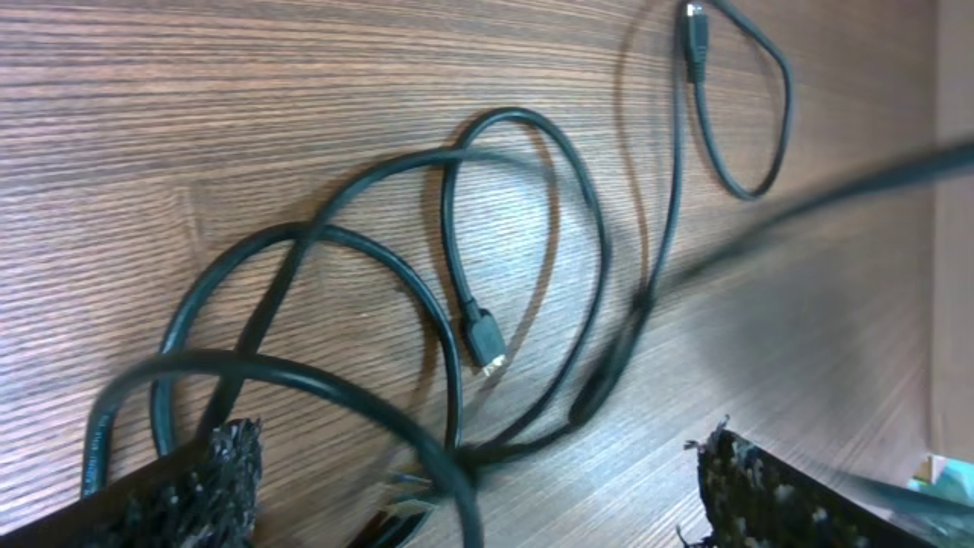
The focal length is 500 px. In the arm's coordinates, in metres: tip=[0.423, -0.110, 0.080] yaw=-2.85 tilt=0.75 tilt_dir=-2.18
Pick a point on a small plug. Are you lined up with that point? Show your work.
Small plug: at (697, 40)
Going straight down, the gripper lands at: (323, 367)
Gap right in the picture ~ 0.223 m
Gap up in the picture ~ 0.173 m
Picture right, in the arm's axes = (cos(yaw), sin(yaw)) = (cos(-2.85), sin(-2.85)) = (-0.958, -0.287)
Picture up, in the arm's axes = (-sin(yaw), cos(yaw)) = (0.287, -0.958)
Move = gap right * picture right + gap up * picture up = 0.223 * (-0.958, -0.287) + 0.173 * (0.287, -0.958) = (-0.164, -0.230) m
Target = tip + move = (0.423, -0.110) + (-0.164, -0.230) = (0.259, -0.340) m
Distance to move = sqrt((-0.164)**2 + (-0.230)**2) = 0.282 m
Lined up (within 0.02 m)? 0.282 >= 0.02, so no
